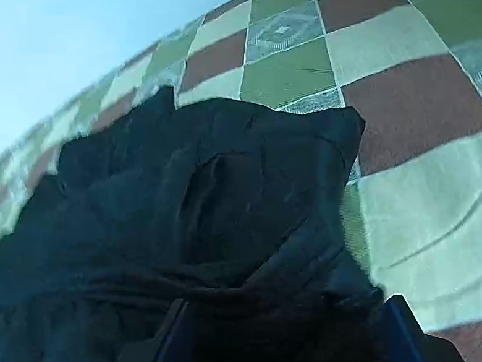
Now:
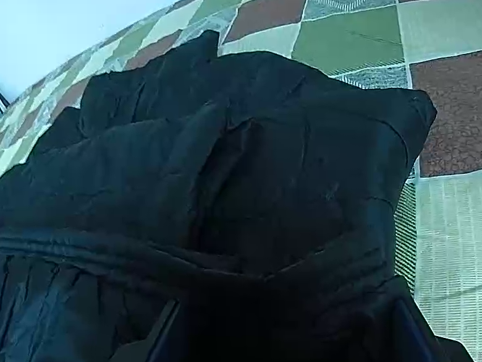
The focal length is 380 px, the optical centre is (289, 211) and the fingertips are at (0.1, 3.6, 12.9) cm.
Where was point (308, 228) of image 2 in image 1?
[276, 230]
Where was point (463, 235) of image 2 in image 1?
[403, 213]
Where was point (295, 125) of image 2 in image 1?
[254, 153]
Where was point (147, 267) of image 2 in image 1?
[151, 287]
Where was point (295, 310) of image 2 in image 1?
[274, 295]
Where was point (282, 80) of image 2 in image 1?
[236, 119]
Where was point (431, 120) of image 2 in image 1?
[361, 130]
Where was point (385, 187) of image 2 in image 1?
[332, 190]
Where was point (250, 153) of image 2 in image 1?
[221, 180]
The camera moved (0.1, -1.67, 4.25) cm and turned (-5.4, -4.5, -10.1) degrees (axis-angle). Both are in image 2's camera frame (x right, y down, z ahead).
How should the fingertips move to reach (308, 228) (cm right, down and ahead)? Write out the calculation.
Match in image 1: (276, 230)
Lens distortion: small
Corrected for the turn = (276, 230) rotated by (5.4, 4.5, 10.1) degrees = (306, 194)
Parallax in y = 194 - 228 = -34 px
Pixels from centre = 194 - 211 = -17 px
Depth = (focal length * move down - pixels from centre * move ahead) / parallax = (380 * (-1.67) - (-17) * 4.25) / (-34) = (-634.6 - (-72.25)) / (-34) = -562.35 / (-34) = 16.5 cm
Right of the camera = (x - centre x) * depth / focal length = (308 - 289) * 16.5 / 380 = 0.8 cm
Down from the camera = (y - centre y) * depth / focal length = (228 - 211) * 16.5 / 380 = 0.7 cm
From the fingertips = (right, down, depth) - fingertips = (0.8, 0.7, 16.5) - (0.1, 3.6, 12.9) = (0.7, -2.9, 3.6) cm
Between the fingers? no
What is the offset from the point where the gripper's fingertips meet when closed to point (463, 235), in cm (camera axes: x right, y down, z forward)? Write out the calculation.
Match in image 1: (403, 213)
Lens distortion: large, but it mostly cancels out here
Corrected for the turn = (403, 213) rotated by (5.4, 4.5, 10.1) degrees = (437, 200)
Parallax in y = 200 - 235 = -35 px
Pixels from centre = 200 - 211 = -11 px
Depth = (focal length * move down - pixels from centre * move ahead) / parallax = (380 * (-1.67) - (-11) * 4.25) / (-35) = (-634.6 - (-46.75)) / (-35) = -587.85 / (-35) = 16.8 cm
Right of the camera ~ 8.3 cm
Down from the camera ~ 1.2 cm
From the fingertips = (right, down, depth) - fingertips = (8.3, 1.2, 16.8) - (0.1, 3.6, 12.9) = (8.2, -2.4, 3.9) cm
Between the fingers? no
